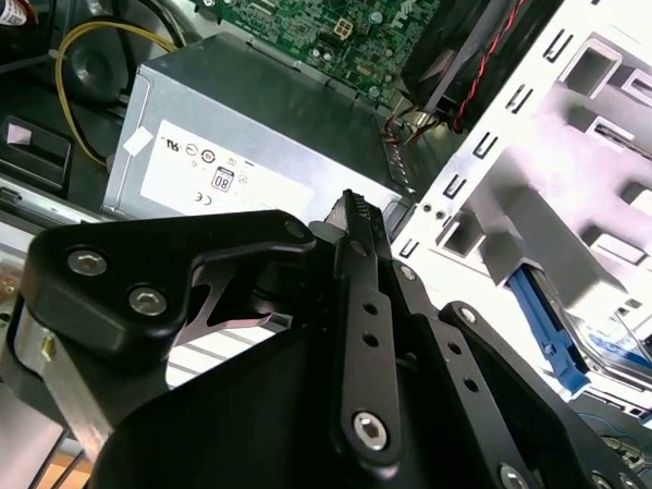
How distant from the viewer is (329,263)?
4.62 inches

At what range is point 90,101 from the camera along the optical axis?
33.6 cm

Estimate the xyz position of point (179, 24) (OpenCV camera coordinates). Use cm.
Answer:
(-10.6, -15.9, 31.0)

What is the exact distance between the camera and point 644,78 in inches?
11.66

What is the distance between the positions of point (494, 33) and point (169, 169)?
6.12 inches

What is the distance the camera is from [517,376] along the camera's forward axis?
9.7 centimetres

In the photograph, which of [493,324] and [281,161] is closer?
[281,161]

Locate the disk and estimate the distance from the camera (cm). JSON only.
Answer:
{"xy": [622, 357], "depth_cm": 30.1}

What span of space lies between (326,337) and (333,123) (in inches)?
7.42

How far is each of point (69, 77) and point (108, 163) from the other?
0.115 m

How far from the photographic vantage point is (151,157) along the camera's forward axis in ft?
0.675

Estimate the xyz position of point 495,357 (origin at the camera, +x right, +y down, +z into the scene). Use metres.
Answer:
(0.041, 0.027, 0.103)

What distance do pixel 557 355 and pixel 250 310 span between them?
0.855 feet

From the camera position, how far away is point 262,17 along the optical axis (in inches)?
11.73

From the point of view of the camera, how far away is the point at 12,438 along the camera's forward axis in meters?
0.377

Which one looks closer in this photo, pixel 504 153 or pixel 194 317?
pixel 194 317

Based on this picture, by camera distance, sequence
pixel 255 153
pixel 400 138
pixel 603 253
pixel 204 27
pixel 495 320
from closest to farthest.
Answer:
pixel 255 153 < pixel 400 138 < pixel 204 27 < pixel 603 253 < pixel 495 320

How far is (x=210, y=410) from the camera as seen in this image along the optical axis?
64 mm
